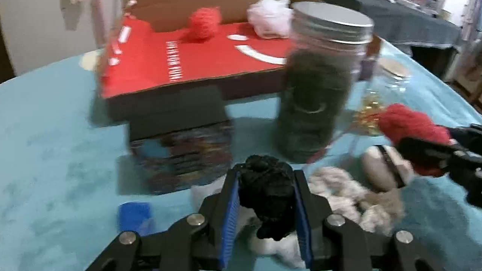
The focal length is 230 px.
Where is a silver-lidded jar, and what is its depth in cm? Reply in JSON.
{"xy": [330, 36], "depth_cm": 12.7}
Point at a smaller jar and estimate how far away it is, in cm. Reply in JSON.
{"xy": [386, 89], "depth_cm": 20.1}
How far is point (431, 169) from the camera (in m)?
0.125
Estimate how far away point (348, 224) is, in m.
0.074
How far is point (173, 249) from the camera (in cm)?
6.2
